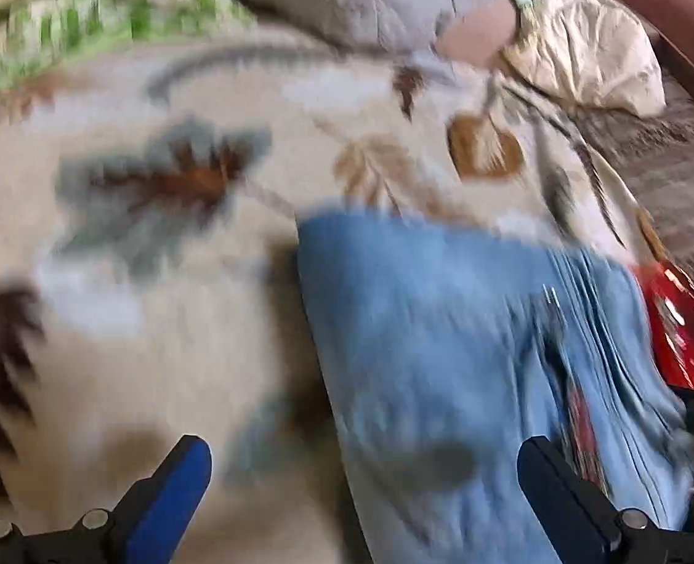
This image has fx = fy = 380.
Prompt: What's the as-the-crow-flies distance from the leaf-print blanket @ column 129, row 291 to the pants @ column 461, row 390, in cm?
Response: 15.4 centimetres

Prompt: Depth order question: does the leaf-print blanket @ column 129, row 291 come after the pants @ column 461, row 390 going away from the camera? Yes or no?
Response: Yes

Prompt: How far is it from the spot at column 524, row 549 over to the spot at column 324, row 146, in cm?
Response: 27.5 centimetres

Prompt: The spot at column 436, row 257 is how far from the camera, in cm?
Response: 16.5 centimetres

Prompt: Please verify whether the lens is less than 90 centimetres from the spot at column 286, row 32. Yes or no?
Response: Yes

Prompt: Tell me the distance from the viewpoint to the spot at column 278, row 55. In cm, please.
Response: 33.1 centimetres

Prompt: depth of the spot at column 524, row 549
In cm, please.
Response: 10.2 centimetres

